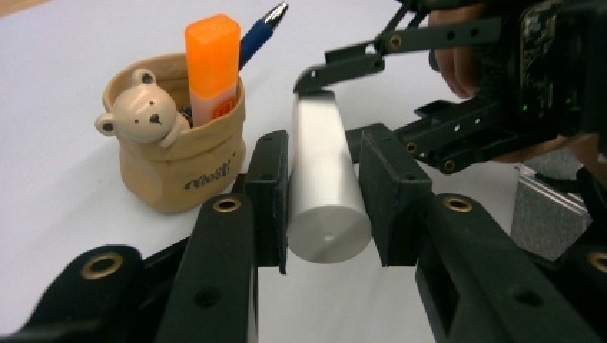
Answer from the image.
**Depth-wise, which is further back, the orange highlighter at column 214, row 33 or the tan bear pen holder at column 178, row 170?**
The tan bear pen holder, it's more distant.

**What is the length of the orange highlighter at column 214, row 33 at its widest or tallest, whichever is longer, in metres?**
It measures roughly 0.05 metres.

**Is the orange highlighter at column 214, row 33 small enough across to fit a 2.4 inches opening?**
yes

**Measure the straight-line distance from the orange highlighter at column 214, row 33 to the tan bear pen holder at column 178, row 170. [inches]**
My estimate is 3 inches.

